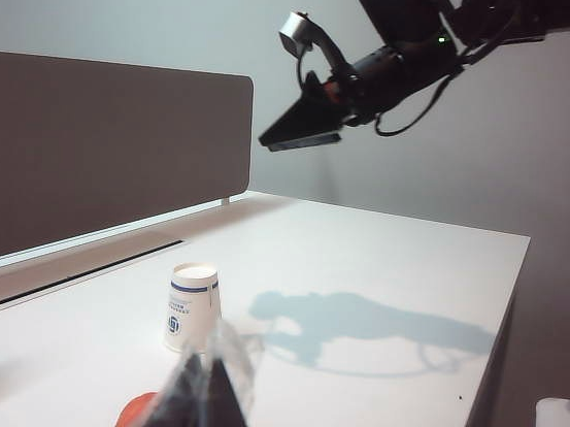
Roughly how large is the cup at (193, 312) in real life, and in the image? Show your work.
True span ≈ 9.4 cm
Edges: (190, 347), (198, 264)
Apparent span = sqrt((198 - 190)^2 + (347 - 264)^2) = 83 px
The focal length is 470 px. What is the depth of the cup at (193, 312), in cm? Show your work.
Depth = focal length * true span / apparent span = 470 * 9.4 / 83 = 53.2 cm
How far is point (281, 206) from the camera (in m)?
1.247
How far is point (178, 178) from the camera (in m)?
1.078
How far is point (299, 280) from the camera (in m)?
0.754
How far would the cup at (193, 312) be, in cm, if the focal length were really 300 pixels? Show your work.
Depth = focal length * true span / apparent span = 300 * 9.4 / 83 = 34.0 cm
